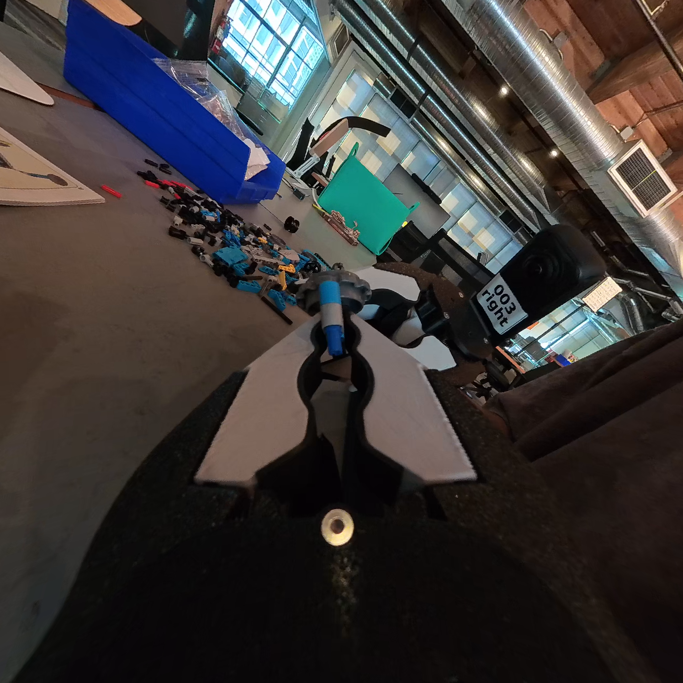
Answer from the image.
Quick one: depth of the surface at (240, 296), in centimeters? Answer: 31.6 centimetres.
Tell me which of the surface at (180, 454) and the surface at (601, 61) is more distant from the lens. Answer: The surface at (601, 61).
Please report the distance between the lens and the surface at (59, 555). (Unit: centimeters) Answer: 10.5 centimetres.
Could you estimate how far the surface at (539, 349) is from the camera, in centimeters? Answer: 462.6 centimetres.
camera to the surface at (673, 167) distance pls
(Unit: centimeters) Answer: 309.2 centimetres.
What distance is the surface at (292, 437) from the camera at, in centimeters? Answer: 7.2 centimetres.
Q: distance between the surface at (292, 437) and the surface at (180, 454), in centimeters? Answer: 2.6 centimetres.
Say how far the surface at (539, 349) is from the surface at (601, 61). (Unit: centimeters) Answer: 348.3 centimetres.
